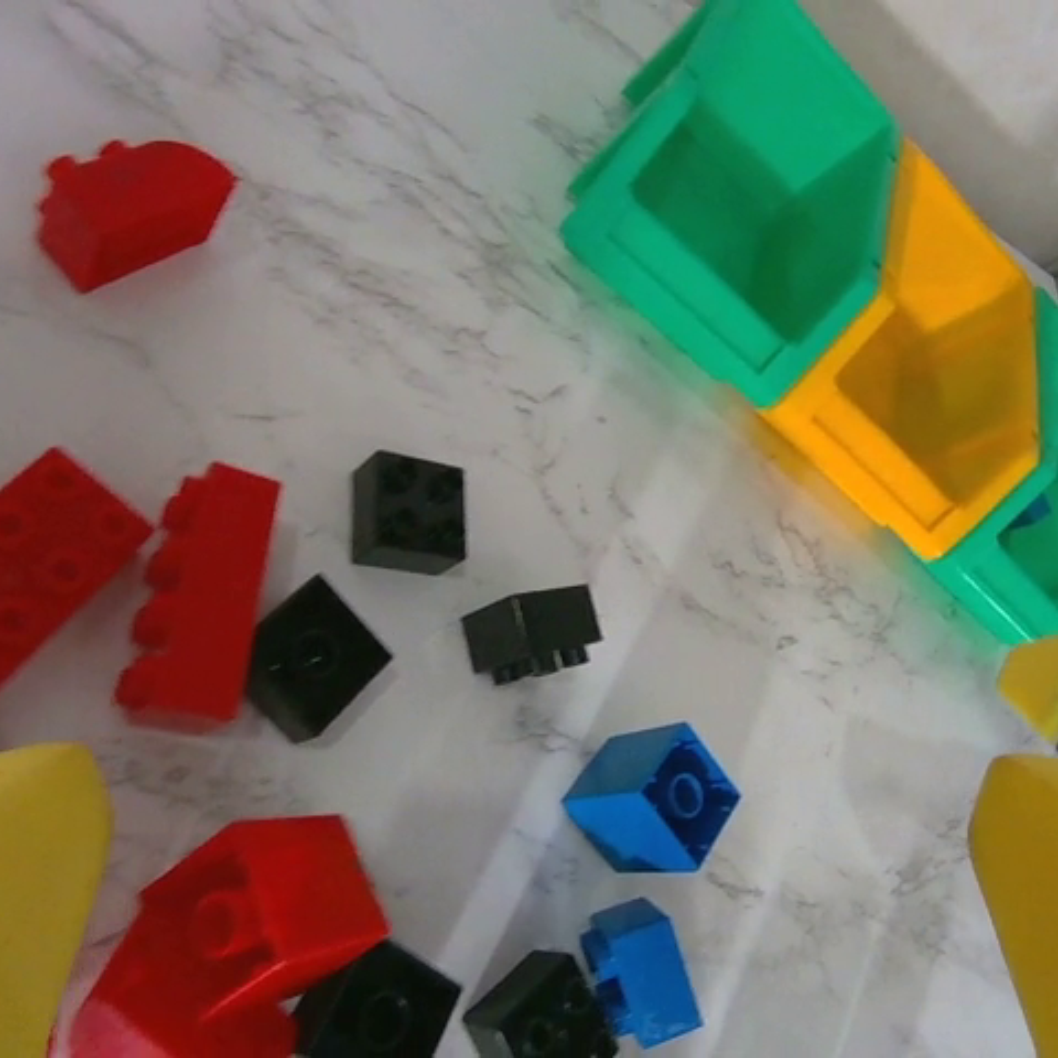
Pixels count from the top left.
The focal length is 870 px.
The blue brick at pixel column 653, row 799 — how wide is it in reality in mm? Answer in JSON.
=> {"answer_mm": 48}
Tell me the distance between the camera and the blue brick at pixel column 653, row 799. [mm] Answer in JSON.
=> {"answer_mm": 262}
